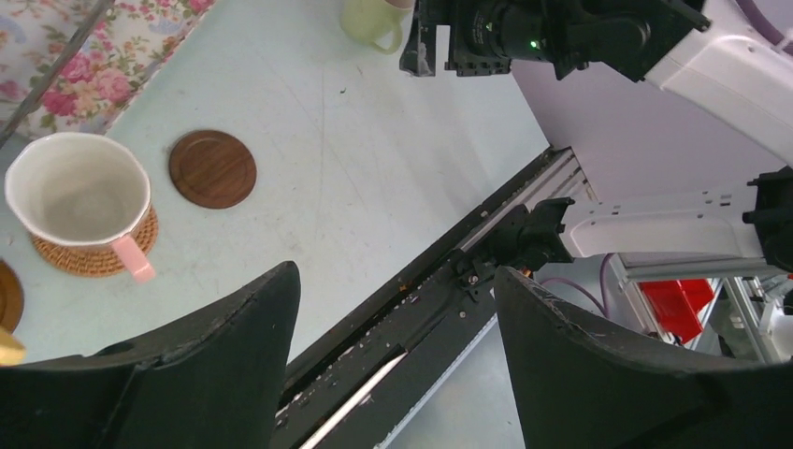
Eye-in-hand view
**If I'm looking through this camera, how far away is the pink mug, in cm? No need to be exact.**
Around 36 cm.

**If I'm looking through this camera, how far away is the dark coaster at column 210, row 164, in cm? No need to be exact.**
Around 45 cm.

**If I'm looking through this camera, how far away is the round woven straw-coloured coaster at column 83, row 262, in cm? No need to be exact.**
Around 37 cm.

